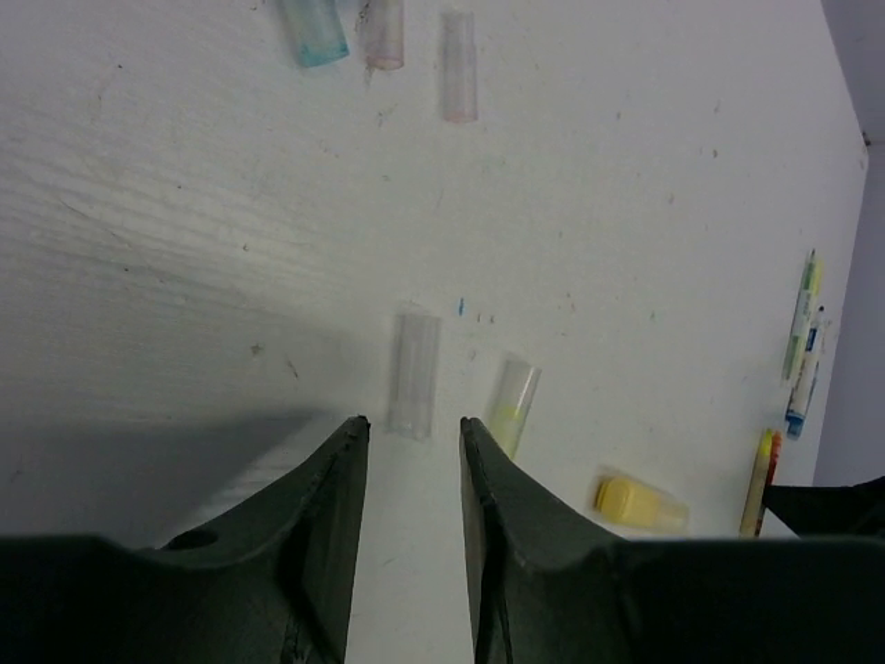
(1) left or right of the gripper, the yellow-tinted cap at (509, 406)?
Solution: Right
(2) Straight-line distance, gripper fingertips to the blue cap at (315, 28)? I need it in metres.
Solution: 0.108 metres
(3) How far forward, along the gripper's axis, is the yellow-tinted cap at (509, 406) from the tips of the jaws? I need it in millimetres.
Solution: 46 millimetres
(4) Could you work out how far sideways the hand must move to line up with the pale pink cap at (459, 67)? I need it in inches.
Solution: 0.5 inches right
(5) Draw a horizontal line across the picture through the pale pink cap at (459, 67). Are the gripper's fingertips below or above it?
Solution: Below
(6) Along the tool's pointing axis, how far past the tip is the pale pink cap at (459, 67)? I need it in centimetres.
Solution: 10.6 centimetres
